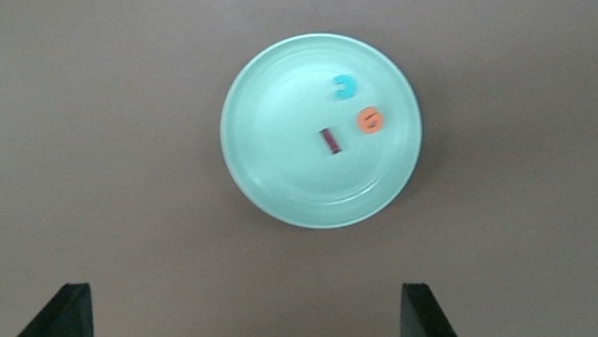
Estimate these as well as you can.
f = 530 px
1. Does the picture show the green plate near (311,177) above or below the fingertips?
Above.
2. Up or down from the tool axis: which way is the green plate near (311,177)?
Down.
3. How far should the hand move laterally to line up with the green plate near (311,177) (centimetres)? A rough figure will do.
4 centimeters to the right.
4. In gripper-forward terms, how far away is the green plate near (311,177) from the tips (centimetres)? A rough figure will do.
38 centimeters.
